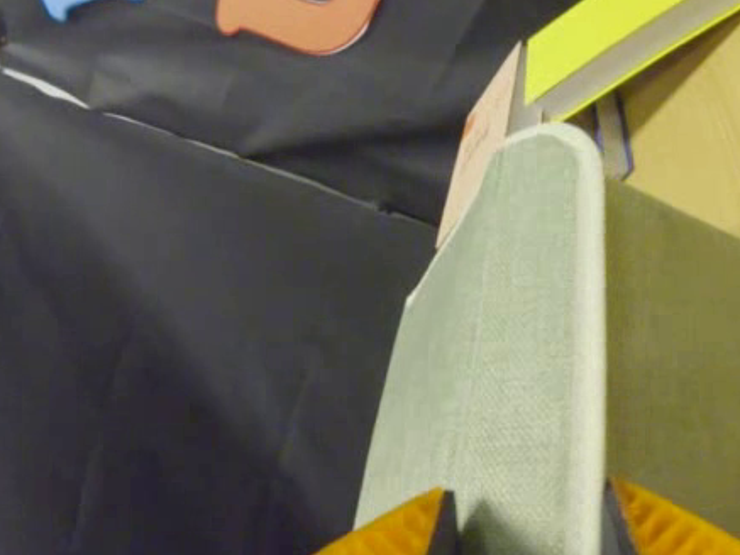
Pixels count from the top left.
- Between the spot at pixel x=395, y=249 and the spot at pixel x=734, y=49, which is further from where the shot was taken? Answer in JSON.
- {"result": "spot at pixel x=395, y=249"}
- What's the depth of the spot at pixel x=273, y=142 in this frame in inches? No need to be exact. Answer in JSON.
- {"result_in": 43}
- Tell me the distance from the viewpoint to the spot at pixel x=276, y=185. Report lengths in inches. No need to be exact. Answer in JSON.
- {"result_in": 42}
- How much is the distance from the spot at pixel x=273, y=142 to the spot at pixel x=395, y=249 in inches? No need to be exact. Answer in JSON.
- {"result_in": 14}
